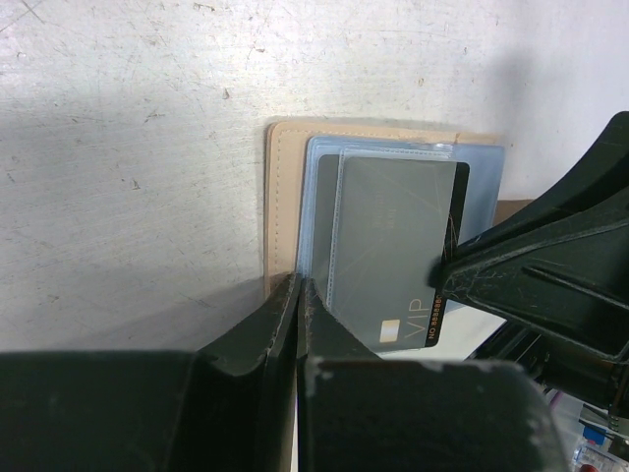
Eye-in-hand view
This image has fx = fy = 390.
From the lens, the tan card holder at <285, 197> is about 140 millimeters away.
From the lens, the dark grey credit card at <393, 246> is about 159 millimeters away.
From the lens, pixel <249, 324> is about 95 millimeters away.
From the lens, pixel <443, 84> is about 196 millimeters away.
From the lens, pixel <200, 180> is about 121 millimeters away.
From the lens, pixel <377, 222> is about 154 millimeters away.
